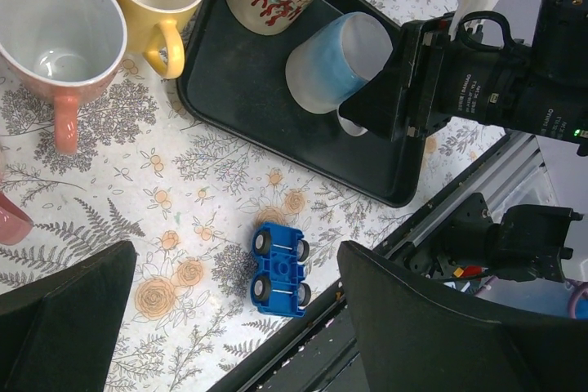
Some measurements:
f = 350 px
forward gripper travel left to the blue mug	10 in
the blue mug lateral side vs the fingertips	right
